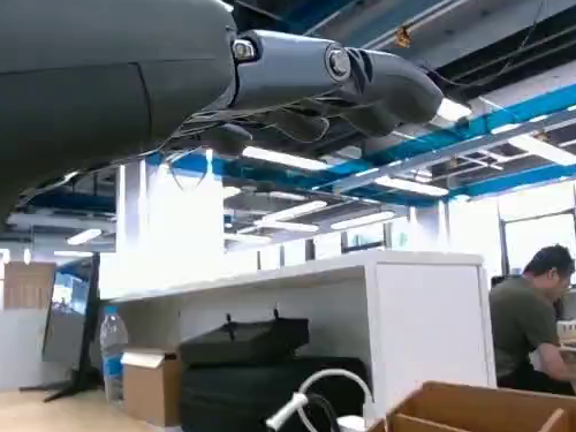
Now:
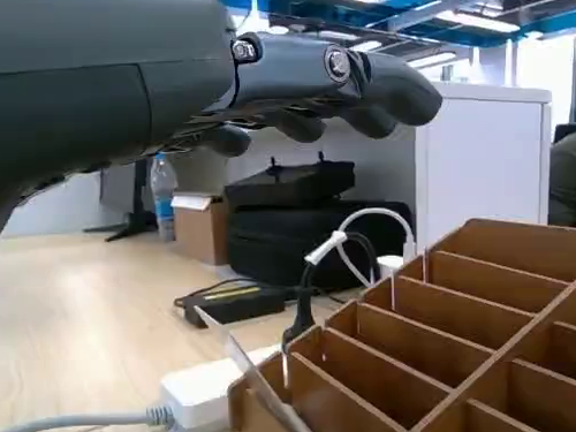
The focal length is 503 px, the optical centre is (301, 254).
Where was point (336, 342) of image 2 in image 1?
out of view
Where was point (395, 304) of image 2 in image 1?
out of view
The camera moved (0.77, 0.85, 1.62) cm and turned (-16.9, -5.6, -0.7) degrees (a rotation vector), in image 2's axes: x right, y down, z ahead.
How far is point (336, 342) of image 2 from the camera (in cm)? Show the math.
In image 1: out of view, so can't triangulate
Depth ~ 25.0 cm
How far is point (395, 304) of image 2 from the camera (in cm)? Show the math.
In image 1: out of view, so can't triangulate
Depth ~ 27.5 cm
